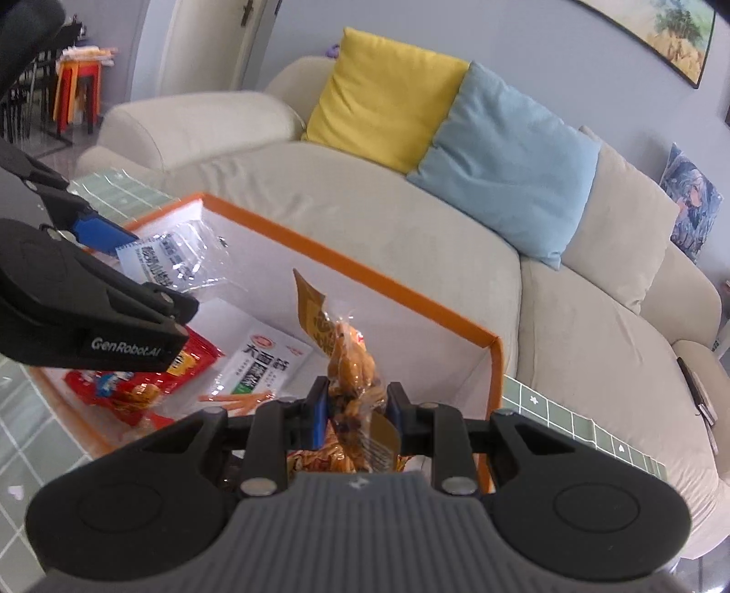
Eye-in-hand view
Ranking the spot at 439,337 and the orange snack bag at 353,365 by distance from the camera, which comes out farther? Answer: That would be the spot at 439,337.
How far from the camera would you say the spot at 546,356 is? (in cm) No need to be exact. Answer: About 47cm.
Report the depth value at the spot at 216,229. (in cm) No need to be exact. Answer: Estimated at 29cm.
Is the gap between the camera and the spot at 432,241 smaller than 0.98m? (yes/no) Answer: Yes
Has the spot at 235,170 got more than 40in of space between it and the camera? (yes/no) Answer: No
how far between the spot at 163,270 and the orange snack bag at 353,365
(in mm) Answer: About 126mm apart.
